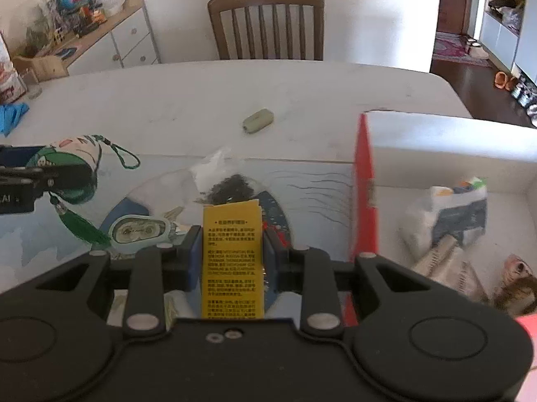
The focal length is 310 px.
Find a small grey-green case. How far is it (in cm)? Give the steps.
Location: (258, 121)
Edges: (242, 129), (273, 113)
Apparent size = √((273 - 242)² + (129 - 113)²) = 35 px
Physical size ≈ 5.6 cm
Depth = focal length × physical size / apparent size = 310 × 5.6 / 35 = 49.6 cm
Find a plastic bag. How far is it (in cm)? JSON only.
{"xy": [224, 178], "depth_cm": 37.8}
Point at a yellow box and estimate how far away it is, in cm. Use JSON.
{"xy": [233, 259], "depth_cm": 13.6}
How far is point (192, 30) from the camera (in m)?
1.292
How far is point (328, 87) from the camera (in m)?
0.529
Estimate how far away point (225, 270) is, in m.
0.134
